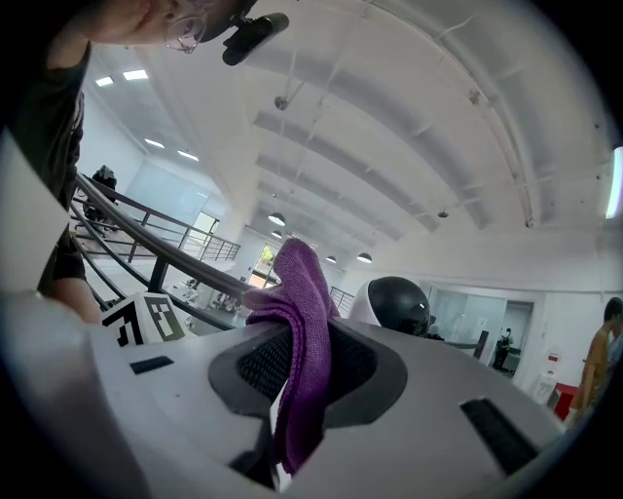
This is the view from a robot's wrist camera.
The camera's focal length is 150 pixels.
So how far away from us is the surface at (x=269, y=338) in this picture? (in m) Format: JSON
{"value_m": 0.08}

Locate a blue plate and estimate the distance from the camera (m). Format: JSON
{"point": null, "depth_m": null}

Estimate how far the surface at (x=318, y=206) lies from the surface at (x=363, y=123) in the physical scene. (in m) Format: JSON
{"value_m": 3.53}

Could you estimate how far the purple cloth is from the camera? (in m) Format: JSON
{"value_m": 0.09}

